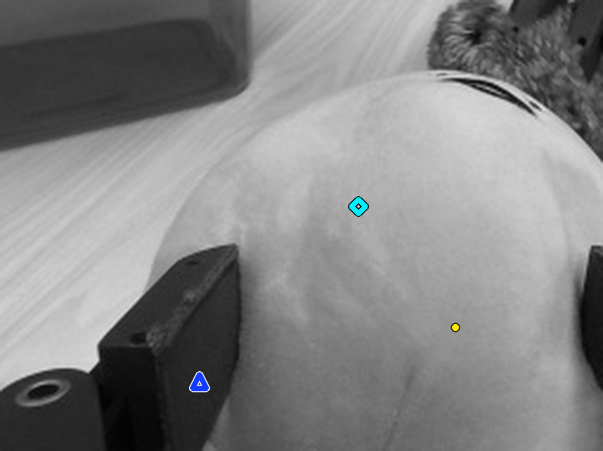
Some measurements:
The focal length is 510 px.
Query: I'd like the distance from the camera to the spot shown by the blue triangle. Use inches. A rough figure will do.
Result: 3 inches.
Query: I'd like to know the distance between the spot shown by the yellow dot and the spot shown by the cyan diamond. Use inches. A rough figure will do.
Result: 1 inch.
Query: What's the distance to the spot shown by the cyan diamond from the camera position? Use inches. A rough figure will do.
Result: 3 inches.
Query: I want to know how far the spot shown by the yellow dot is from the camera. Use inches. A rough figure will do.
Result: 3 inches.
